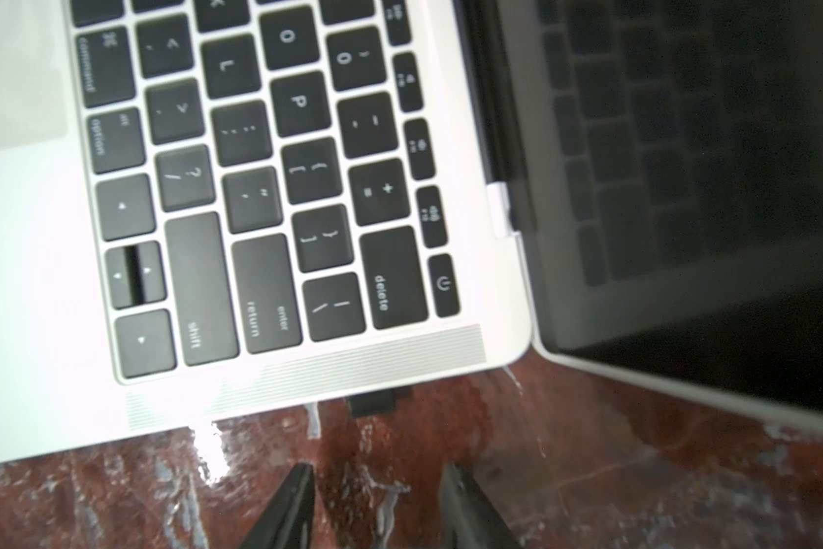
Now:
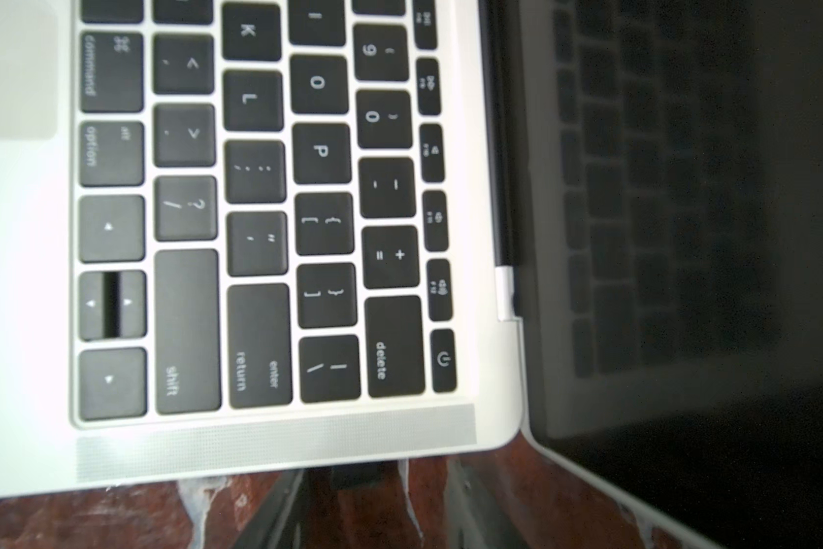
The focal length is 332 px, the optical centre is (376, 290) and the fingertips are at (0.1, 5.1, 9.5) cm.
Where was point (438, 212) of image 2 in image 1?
[421, 140]
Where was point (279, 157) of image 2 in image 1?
[261, 115]
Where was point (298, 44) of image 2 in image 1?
[264, 3]
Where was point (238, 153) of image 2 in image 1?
[224, 119]
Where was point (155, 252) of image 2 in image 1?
[165, 222]
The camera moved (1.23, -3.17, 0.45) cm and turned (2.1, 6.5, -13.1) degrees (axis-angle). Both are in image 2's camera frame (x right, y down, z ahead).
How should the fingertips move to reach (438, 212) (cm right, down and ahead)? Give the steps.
In image 1: (421, 140)
Lens distortion: small, but non-square pixels can throw off triangulation
Estimated depth ≈ 9.7 cm
Right of the camera ≈ 1.8 cm
Down from the camera ≈ -2.1 cm
From the fingertips = (right, down, depth) − fingertips = (1.8, -2.1, 9.7) − (0.1, 5.1, 9.5) = (1.7, -7.2, 0.2) cm
Would the fingertips close on that exact spot? no
